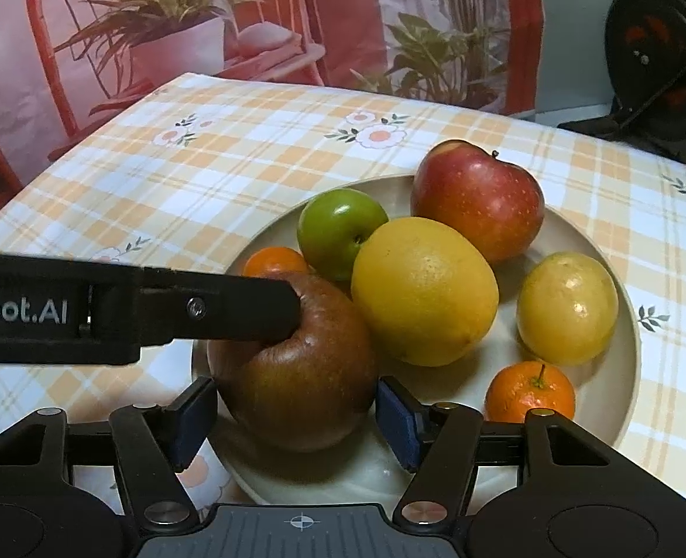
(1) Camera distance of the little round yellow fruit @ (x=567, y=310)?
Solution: About 6.1 in
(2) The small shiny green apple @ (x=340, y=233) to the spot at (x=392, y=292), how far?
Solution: About 2.0 in
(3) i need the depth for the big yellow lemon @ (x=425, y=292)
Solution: About 6.2 in
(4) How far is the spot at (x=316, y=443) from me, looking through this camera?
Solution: About 5.0 in
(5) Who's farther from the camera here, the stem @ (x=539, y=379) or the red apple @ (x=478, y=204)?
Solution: The red apple
